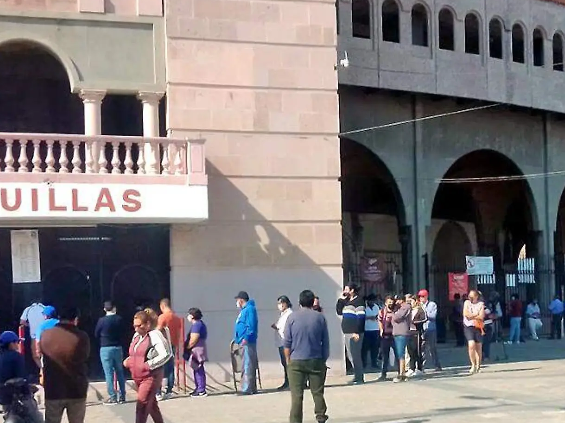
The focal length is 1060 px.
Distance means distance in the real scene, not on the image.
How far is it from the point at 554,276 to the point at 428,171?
7.23 m

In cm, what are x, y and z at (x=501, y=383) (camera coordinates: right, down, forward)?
(367, 290, 1774)

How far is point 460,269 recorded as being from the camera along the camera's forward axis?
4452cm

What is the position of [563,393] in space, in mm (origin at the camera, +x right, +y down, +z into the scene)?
(4251, 2753, 15983)

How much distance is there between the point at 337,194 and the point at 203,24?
12.8ft

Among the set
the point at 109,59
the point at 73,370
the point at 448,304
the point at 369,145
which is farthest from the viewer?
the point at 448,304

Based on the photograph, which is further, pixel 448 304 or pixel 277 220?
pixel 448 304

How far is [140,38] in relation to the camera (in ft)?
61.1

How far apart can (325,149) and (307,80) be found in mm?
1298

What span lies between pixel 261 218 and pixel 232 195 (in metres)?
0.66

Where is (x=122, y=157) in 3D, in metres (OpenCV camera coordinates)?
(-3.05, -1.03, 20.31)

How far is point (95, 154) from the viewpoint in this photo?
1770 cm

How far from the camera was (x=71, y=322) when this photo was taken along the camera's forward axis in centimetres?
1061

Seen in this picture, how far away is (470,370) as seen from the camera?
20.6 metres

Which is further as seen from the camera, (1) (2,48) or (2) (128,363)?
(1) (2,48)

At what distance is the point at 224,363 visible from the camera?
61.1ft

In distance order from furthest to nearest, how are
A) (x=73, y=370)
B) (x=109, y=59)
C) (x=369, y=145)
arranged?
(x=369, y=145)
(x=109, y=59)
(x=73, y=370)

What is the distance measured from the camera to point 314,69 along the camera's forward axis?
19.4 m

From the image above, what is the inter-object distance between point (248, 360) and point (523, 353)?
38.3ft

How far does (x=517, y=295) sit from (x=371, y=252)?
5.50 m

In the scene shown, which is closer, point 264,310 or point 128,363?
point 128,363

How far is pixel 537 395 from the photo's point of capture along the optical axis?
51.4 feet

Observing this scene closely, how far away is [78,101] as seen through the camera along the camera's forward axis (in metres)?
20.9
